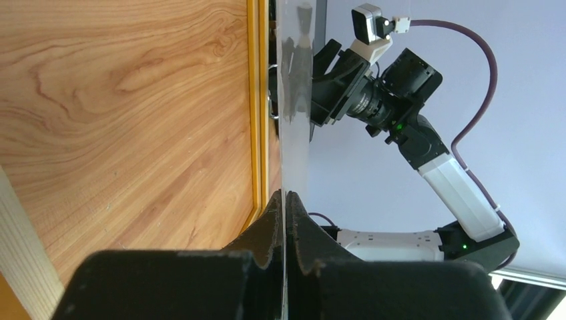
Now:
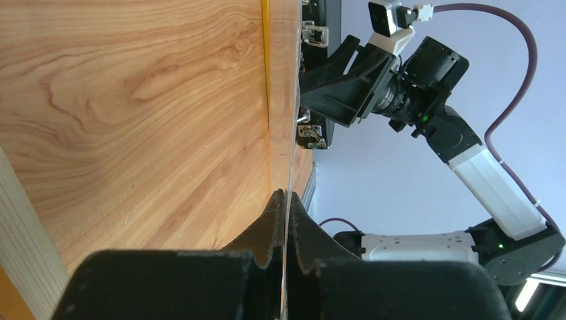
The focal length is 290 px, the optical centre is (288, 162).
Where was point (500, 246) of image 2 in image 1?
[464, 246]
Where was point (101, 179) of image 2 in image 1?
[85, 166]
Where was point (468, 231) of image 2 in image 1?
[436, 231]
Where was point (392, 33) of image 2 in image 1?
[371, 41]
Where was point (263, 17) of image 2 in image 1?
[249, 14]
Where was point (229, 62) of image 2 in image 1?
[213, 57]
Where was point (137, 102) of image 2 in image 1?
[122, 93]
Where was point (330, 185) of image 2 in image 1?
[310, 180]
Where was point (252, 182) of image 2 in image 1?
[232, 174]
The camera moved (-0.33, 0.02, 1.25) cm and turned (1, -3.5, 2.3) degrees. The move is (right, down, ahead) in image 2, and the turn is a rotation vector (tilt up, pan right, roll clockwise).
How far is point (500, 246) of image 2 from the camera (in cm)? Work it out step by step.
Same point in image 1: (464, 246)
Lens distortion: small
With the camera's turn undone = (464, 246) rotated by (-1, 3.5, -2.3) degrees = (494, 247)
Parallax in x = 494 - 500 = -6 px, too small to triangulate
Depth by eye ≈ 46.3 cm
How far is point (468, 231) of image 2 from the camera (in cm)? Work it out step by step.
Same point in image 1: (436, 231)
Lens distortion: small
With the camera's turn undone = (436, 231) rotated by (-1, 3.5, -2.3) degrees = (463, 232)
Parallax in x = 463 - 468 = -5 px, too small to triangulate
Depth by eye ≈ 51.3 cm
